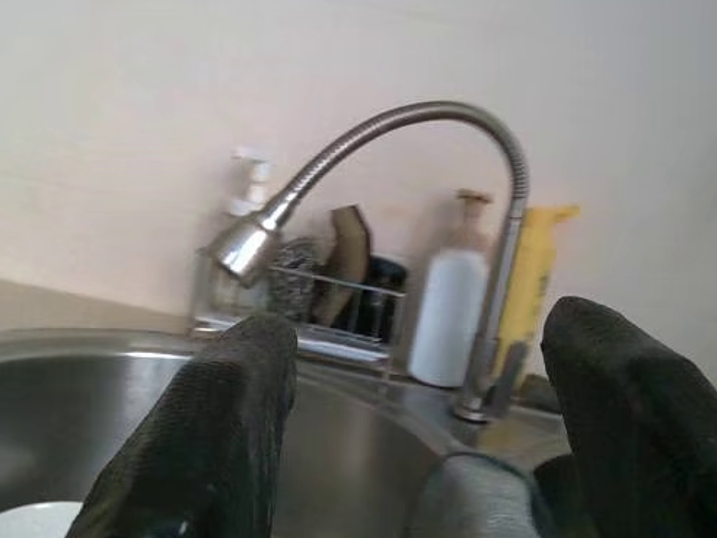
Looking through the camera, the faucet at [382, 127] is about 0.419m away.
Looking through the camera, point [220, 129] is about 0.610m away.
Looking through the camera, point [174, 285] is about 0.630m away.
